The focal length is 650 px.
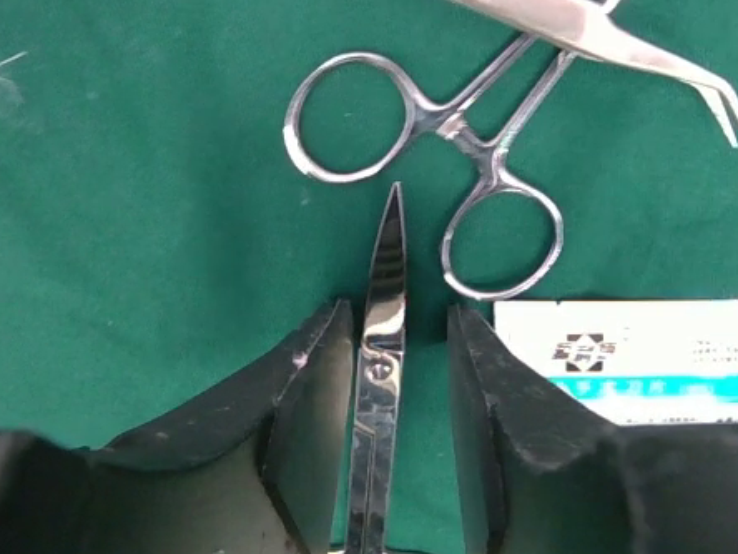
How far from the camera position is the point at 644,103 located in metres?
0.128

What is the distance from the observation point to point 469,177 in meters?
0.138

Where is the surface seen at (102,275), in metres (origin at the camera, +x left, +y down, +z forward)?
(0.062, -0.001, 0.156)

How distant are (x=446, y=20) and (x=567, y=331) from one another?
7.6 centimetres

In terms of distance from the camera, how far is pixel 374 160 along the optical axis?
0.139 m

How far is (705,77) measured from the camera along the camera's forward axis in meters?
0.124

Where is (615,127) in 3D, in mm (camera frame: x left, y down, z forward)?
(-51, -31, 130)

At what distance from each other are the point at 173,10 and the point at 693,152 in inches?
4.34

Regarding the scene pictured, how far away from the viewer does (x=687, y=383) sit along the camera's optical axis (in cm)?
15.5

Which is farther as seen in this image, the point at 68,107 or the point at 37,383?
the point at 37,383

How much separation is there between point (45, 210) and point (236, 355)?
0.177ft

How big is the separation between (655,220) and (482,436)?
7.6 centimetres

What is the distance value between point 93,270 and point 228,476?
10.0cm

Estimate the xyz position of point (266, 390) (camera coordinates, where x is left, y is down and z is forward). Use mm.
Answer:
(15, 16, 97)

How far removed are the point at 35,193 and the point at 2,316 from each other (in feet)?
0.114

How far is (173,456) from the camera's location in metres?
0.070

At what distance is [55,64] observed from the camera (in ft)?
0.444

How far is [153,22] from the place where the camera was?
0.426 ft

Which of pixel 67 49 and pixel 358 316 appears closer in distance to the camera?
pixel 67 49

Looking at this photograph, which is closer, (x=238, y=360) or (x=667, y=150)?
(x=667, y=150)

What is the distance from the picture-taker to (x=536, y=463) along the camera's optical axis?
62 millimetres
